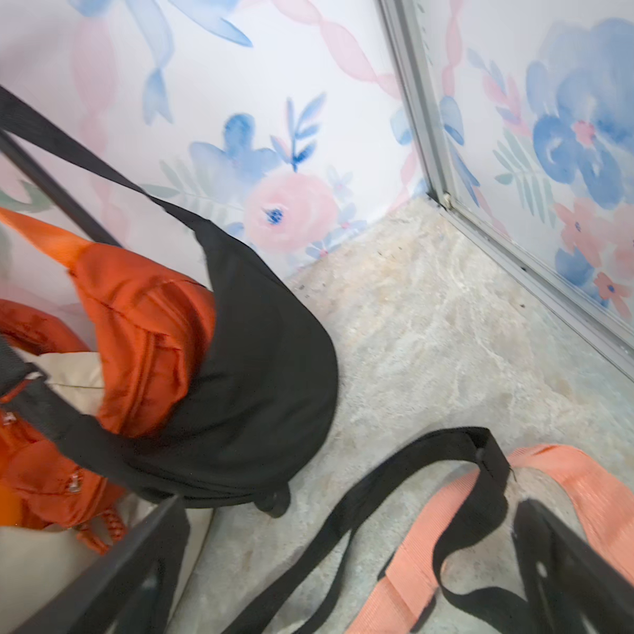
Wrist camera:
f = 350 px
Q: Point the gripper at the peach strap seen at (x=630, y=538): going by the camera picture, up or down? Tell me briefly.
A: Down, toward the peach strap seen at (x=630, y=538).
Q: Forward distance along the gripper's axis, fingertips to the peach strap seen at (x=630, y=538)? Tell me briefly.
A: That'd be 0.078 meters.
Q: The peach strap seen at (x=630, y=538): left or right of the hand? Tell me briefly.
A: The answer is right.
